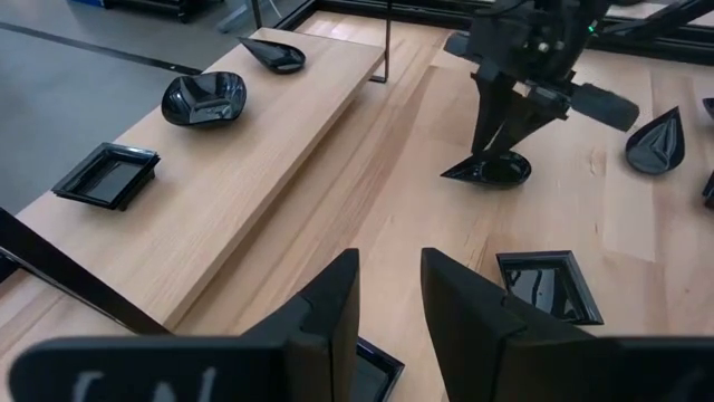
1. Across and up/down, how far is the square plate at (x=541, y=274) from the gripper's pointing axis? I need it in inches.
Right 5.4 in, down 3.9 in
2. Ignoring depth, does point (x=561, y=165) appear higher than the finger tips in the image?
Yes
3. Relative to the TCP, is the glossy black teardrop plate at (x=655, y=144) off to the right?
Yes
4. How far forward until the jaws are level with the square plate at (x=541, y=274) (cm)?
16.0 cm
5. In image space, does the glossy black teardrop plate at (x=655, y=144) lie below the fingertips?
No
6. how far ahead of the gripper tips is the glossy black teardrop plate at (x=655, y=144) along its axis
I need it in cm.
27.2 cm
